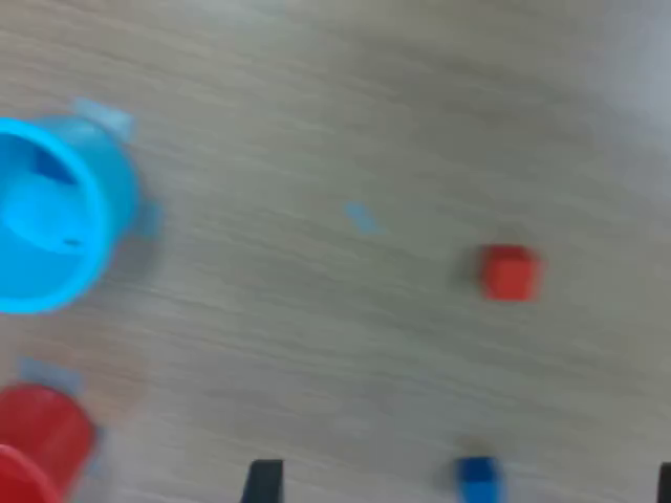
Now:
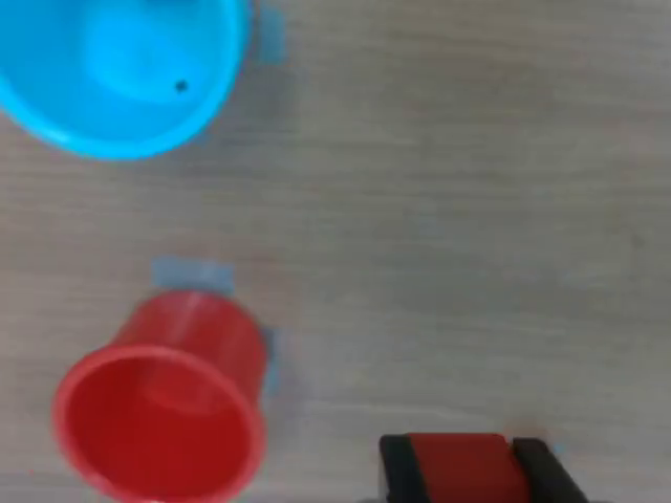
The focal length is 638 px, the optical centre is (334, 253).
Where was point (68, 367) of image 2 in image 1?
out of view
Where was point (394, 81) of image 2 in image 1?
[236, 270]
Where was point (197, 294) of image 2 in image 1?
[49, 390]
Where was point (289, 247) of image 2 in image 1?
[133, 368]
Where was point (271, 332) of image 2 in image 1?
[104, 430]
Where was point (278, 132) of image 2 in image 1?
[142, 284]
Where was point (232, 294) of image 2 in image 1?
[78, 394]
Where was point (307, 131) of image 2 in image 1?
[164, 288]
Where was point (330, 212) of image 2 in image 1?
[171, 349]
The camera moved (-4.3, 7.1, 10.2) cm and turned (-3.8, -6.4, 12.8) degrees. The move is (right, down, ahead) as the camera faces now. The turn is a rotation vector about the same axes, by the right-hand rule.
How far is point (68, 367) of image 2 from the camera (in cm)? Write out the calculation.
Match in image 1: out of view, so can't triangulate
Depth: about 36.8 cm
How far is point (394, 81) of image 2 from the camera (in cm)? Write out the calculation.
Match in image 1: (236, 270)
Lens distortion: small
With the camera's turn undone = (236, 270) rotated by (3.8, 6.4, -12.8) degrees = (309, 241)
Parallax in y = 241 - 81 = 160 px
Pixels from centre = 241 - 253 = -12 px
Depth = (focal length * move down - pixels from centre * move ahead) / parallax = (638 * 7.1 - (-12) * 10.2) / 160 = (4529.8 - (-122.4)) / 160 = 4652.2 / 160 = 29.1 cm
